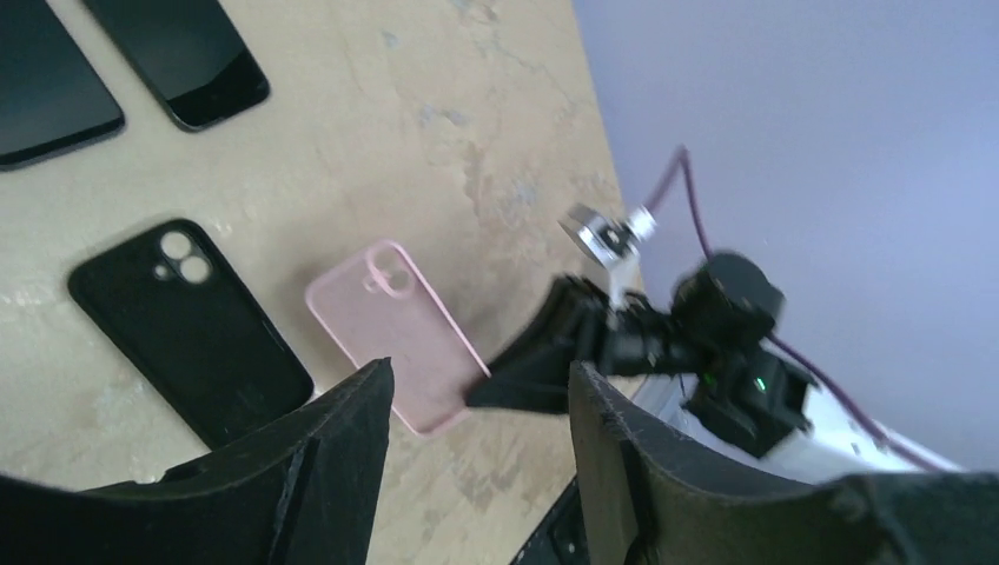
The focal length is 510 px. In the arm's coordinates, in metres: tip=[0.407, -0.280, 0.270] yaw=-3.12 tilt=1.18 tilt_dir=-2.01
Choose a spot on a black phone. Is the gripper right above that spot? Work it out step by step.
Black phone: pixel (60, 112)
Where the gripper would land: (198, 361)
Error right in the picture ≈ -0.080 m
Error up in the picture ≈ 0.134 m
Picture right, in the arm's axes = (cos(yaw), sin(yaw)) = (cos(-3.12), sin(-3.12)) = (-1.000, -0.022)
Picture up, in the arm's axes = (-sin(yaw), cos(yaw)) = (0.022, -1.000)
Move = error right * picture right + error up * picture up = -0.080 * (-1.000, -0.022) + 0.134 * (0.022, -1.000) = (0.083, -0.132) m
Goal = tip + move = (0.407, -0.280) + (0.083, -0.132) = (0.490, -0.412) m
Length of the move = sqrt(0.083^2 + (-0.132)^2) = 0.156 m
Lined up (within 0.02 m)? 0.156 >= 0.02, so no
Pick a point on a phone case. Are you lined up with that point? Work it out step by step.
Phone case: pixel (372, 300)
Where the gripper would land: (198, 361)
Error right in the picture ≈ 0.091 m
Error up in the picture ≈ 0.042 m
Picture right, in the arm's axes = (cos(yaw), sin(yaw)) = (cos(-3.12), sin(-3.12)) = (-1.000, -0.022)
Picture up, in the arm's axes = (-sin(yaw), cos(yaw)) = (0.022, -1.000)
Move = error right * picture right + error up * picture up = 0.091 * (-1.000, -0.022) + 0.042 * (0.022, -1.000) = (-0.090, -0.044) m
Goal = tip + move = (0.407, -0.280) + (-0.090, -0.044) = (0.317, -0.324) m
Length of the move = sqrt((-0.090)^2 + (-0.044)^2) = 0.100 m
Lined up (within 0.02 m)? 0.100 >= 0.02, so no
